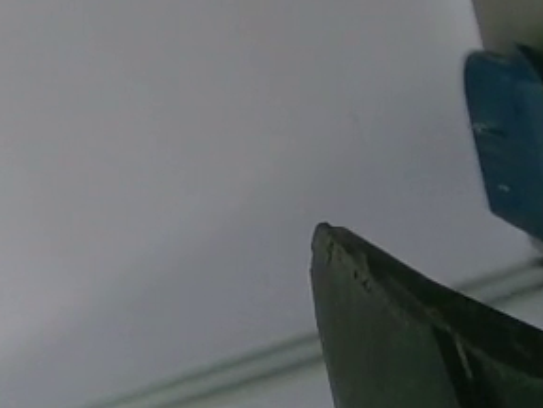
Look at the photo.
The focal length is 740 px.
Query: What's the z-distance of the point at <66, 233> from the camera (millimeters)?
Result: roughly 685 mm
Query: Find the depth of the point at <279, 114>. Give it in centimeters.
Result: roughly 67.7 cm
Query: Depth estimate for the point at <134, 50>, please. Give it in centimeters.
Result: roughly 63.2 cm
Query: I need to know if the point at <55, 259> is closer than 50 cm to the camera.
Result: nope
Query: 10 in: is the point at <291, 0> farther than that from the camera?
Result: yep
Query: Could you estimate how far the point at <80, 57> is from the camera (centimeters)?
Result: roughly 62.5 cm
